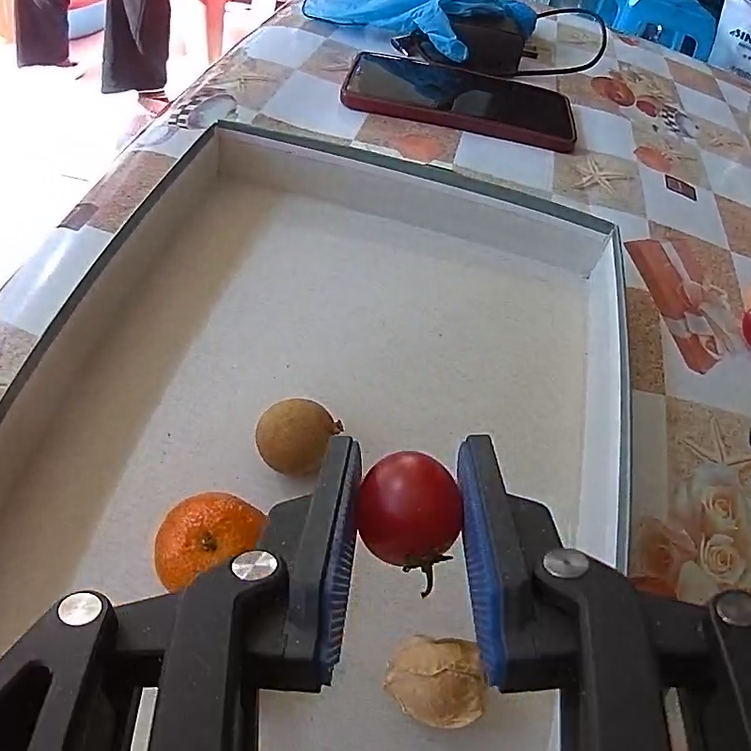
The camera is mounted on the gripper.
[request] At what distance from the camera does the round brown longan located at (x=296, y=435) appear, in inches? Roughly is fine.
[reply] Estimated at 7in.
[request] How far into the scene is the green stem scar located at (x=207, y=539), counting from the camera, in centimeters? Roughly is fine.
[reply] Roughly 14cm from the viewpoint.
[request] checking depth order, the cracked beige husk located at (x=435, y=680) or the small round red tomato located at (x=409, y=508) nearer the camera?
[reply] the small round red tomato
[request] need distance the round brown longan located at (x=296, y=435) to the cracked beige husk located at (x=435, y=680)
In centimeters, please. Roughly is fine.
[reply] I get 9cm.
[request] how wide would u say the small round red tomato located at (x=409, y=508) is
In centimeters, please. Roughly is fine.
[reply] Probably around 2cm.
